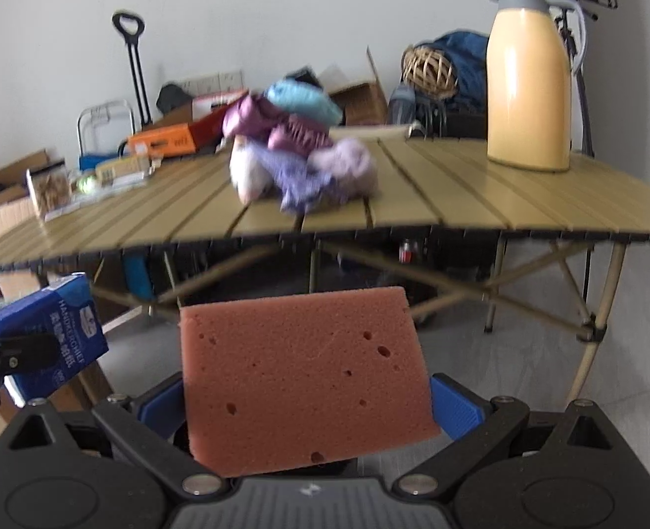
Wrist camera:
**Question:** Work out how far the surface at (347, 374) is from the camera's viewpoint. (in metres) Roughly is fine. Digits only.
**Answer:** 0.13

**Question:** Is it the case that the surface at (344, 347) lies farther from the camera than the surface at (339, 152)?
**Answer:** nope

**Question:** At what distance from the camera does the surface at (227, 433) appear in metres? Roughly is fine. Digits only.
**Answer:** 0.11

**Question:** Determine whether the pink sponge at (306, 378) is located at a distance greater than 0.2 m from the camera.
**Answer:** nope

